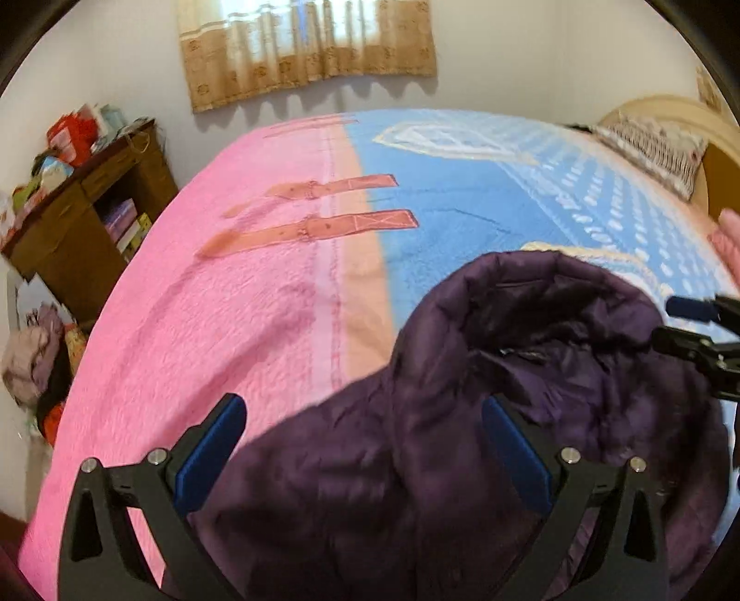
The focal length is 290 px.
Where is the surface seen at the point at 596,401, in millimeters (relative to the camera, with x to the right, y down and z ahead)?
(161, 57, 139)

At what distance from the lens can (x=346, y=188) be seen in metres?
0.393

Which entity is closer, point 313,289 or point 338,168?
point 313,289

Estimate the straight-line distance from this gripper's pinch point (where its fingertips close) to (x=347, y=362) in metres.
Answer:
0.086

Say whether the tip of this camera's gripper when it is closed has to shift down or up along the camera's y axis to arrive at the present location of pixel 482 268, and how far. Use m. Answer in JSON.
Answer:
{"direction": "up", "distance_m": 0.063}

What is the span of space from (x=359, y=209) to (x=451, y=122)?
22.79 inches

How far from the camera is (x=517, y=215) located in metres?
0.327

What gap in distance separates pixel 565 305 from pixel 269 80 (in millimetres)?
1758

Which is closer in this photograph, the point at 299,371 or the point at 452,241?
the point at 299,371

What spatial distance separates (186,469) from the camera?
0.200 ft

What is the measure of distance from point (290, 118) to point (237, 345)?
1725 millimetres

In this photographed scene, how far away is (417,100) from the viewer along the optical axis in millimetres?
1348

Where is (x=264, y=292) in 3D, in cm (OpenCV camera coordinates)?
(-9.1, -2.3, 25.7)

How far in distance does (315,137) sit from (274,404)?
2.177 ft

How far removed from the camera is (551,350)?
6.73 inches

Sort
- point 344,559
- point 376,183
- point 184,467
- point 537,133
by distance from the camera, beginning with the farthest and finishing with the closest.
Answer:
point 537,133
point 376,183
point 344,559
point 184,467

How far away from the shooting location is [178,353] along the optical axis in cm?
21.8

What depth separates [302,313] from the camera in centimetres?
24.3

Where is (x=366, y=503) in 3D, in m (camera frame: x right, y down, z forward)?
(0.003, 0.095, 0.123)

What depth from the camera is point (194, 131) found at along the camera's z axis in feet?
4.296

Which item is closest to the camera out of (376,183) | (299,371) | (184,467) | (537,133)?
(184,467)

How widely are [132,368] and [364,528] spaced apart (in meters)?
0.251

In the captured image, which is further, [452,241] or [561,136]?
[561,136]

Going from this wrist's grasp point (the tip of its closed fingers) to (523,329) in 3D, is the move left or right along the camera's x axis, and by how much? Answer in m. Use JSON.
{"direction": "right", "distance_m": 0.112}

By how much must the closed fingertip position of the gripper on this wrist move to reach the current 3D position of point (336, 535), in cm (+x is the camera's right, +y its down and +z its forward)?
(-1.2, 7.8, -1.5)

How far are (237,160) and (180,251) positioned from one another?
38.2 cm

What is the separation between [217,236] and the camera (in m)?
0.335
